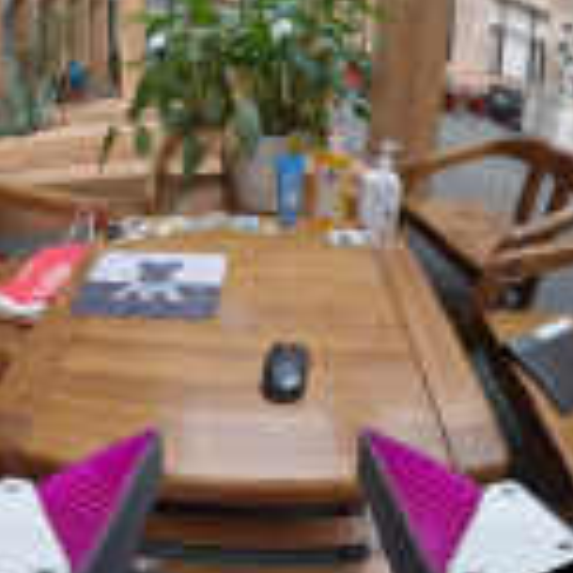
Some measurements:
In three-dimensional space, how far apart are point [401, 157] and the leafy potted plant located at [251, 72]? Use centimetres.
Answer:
102.9cm
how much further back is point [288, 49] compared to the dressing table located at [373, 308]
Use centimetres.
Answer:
no dressing table visible
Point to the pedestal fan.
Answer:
not visible
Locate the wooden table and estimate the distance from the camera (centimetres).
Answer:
[204, 420], 47.0cm
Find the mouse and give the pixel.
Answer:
[284, 373]
